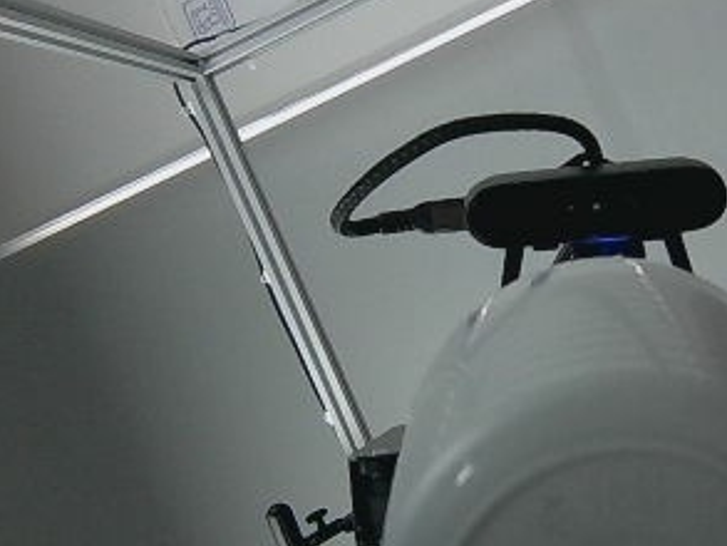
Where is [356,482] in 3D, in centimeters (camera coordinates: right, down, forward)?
(-0.2, 5.3, 29.6)

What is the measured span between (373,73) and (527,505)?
2530 millimetres

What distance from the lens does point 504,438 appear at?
12.8cm

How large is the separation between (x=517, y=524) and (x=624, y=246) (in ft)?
0.850

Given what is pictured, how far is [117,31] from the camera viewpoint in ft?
4.164

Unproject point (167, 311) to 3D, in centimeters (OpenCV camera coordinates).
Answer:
(-44.6, 9.0, 276.2)

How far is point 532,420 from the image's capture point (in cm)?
12.7

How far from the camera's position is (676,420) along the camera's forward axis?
0.123m

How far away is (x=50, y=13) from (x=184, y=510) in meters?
1.842

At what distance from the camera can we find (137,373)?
2.793m

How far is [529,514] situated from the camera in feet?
0.416

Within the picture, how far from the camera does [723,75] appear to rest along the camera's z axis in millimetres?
2389

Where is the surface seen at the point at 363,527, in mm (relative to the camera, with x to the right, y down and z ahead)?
(0, 64, 293)

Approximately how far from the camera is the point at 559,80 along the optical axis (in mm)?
2500

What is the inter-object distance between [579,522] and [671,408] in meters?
0.016

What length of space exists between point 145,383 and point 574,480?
2.727 metres

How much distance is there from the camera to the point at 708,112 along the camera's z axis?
7.880 ft
